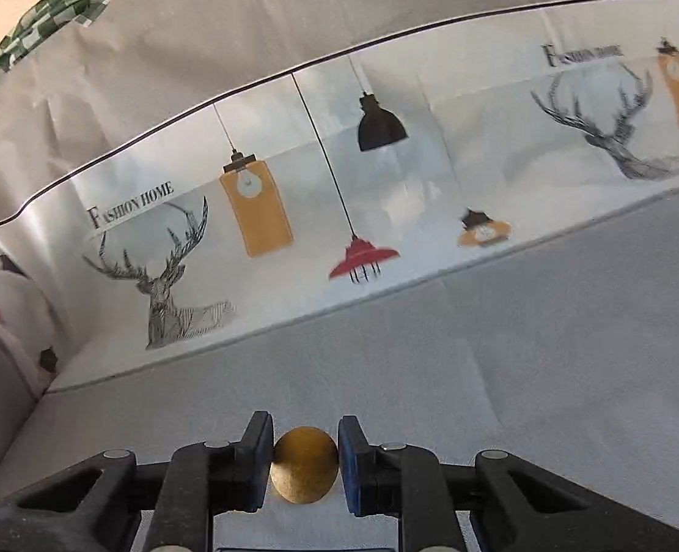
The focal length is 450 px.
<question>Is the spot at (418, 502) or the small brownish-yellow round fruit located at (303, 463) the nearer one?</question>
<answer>spot at (418, 502)</answer>
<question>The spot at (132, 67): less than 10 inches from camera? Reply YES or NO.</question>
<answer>NO</answer>
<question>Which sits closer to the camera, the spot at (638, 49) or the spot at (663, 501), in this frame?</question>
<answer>spot at (663, 501)</answer>
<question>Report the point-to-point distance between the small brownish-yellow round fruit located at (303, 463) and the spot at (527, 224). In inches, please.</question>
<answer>15.8</answer>
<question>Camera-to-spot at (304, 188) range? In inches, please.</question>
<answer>20.6</answer>
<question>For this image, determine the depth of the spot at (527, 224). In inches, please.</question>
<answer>17.8</answer>
